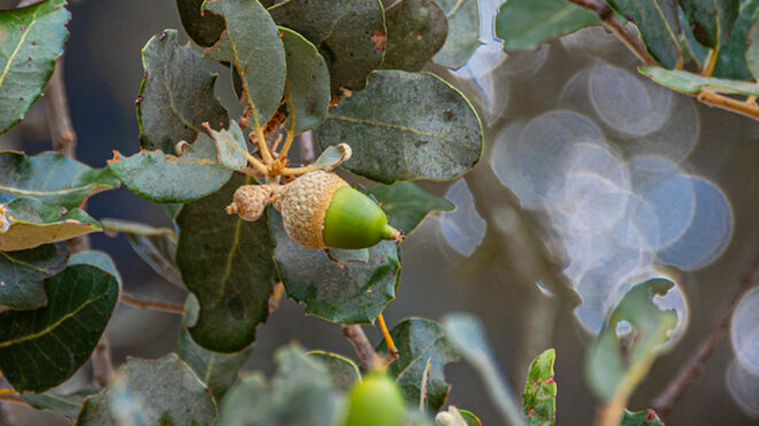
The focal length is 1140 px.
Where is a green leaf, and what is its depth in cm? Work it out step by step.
Position in the image: (224, 269)
Edge pixels: (217, 193), (235, 349)
Size in pixels = √((235 - 217)² + (349 - 193)²) = 157 px
Actual size ≈ 3.4 cm
Depth = focal length × actual size / size in pixels = 1140 × 3.4 / 157 = 24.7 cm
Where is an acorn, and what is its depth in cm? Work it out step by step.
Position in the image: (330, 214)
Edge pixels: (275, 195), (402, 237)
Size in pixels = √((402 - 275)² + (237 - 195)²) = 134 px
Actual size ≈ 2.5 cm
Depth = focal length × actual size / size in pixels = 1140 × 2.5 / 134 = 21.3 cm
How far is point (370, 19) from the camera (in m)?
0.22
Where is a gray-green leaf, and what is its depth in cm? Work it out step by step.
Position in the image: (406, 128)
Edge pixels: (324, 122), (481, 134)
Size in pixels = √((481 - 324)² + (134 - 122)²) = 157 px
Actual size ≈ 3.1 cm
Depth = focal length × actual size / size in pixels = 1140 × 3.1 / 157 = 22.5 cm
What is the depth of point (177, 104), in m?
0.22
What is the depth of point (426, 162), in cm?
22.5
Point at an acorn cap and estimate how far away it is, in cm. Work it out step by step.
Position in the image: (307, 206)
Edge pixels: (296, 241), (319, 170)
Size in pixels = √((319 - 296)² + (241 - 170)²) = 75 px
Actual size ≈ 1.4 cm
Depth = focal length × actual size / size in pixels = 1140 × 1.4 / 75 = 21.3 cm
